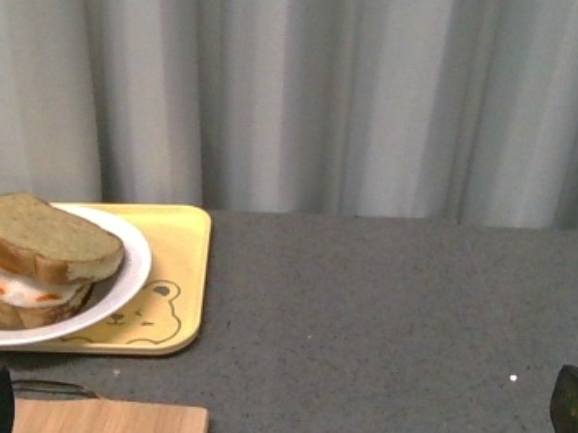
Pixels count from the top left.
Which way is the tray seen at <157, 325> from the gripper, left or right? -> left
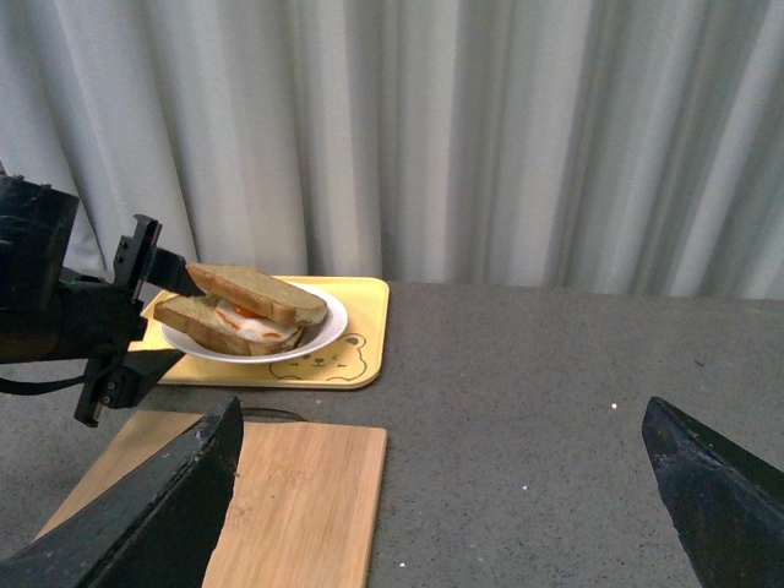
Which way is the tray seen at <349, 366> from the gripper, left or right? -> left
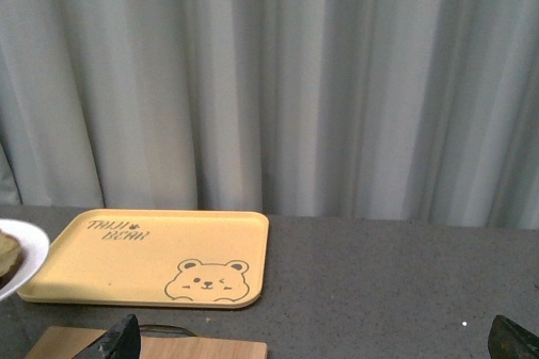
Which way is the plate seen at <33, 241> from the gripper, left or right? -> left
